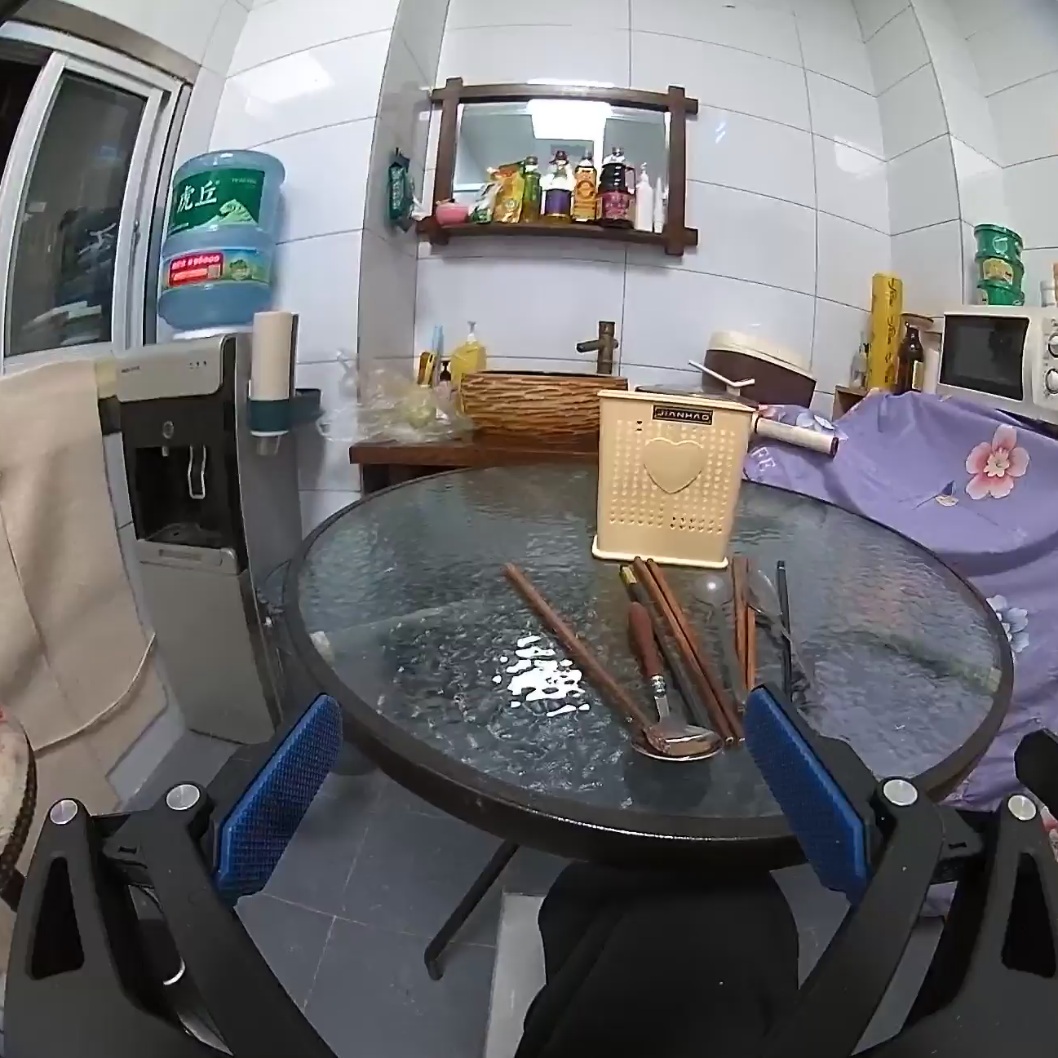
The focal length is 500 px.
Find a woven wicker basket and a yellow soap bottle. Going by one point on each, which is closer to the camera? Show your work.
Woven wicker basket: pixel (529, 404), depth ≈ 98.0 cm
Yellow soap bottle: pixel (471, 356), depth ≈ 128.3 cm
Depths: 98.0 < 128.3
Closer to the camera: woven wicker basket
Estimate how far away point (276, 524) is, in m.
0.993
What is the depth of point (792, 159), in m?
1.054
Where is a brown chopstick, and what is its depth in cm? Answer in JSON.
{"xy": [575, 647], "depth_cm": 32.4}
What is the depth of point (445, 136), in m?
1.074
